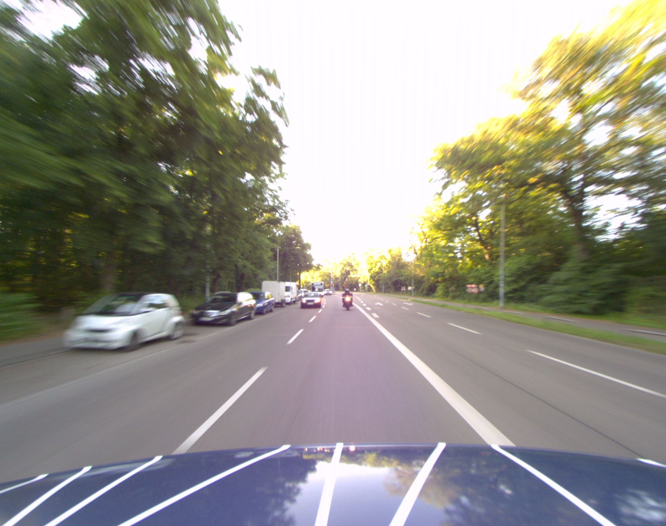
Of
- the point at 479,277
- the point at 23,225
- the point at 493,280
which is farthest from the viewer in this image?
the point at 479,277

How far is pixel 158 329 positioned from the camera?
895 cm

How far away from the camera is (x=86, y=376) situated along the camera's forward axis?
6.17 meters

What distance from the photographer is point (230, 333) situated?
39.7 feet

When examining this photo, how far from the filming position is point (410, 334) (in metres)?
10.7

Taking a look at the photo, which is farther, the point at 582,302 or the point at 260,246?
the point at 260,246

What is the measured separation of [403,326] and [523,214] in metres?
18.3

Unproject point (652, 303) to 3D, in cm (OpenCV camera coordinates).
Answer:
(1363, 175, 1241)

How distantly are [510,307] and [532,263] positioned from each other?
11.8 ft

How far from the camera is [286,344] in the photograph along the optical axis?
9274mm

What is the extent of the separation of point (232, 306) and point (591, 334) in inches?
563

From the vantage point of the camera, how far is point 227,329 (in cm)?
1332

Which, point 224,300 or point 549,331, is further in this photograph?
point 224,300

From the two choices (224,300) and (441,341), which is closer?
(441,341)

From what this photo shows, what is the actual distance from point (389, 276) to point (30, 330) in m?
61.9

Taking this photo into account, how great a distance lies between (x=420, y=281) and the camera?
164ft

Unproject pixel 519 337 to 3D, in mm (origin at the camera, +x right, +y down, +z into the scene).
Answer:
(6409, 2553, 9985)

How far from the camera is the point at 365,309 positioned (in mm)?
23440

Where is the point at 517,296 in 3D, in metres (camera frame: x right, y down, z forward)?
(13.36, 2.49, 21.32)

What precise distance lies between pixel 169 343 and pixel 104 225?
647 centimetres

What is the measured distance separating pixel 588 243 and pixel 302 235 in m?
51.5

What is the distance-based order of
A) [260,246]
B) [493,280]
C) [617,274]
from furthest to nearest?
[260,246], [493,280], [617,274]

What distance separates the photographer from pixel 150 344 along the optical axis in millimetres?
8593
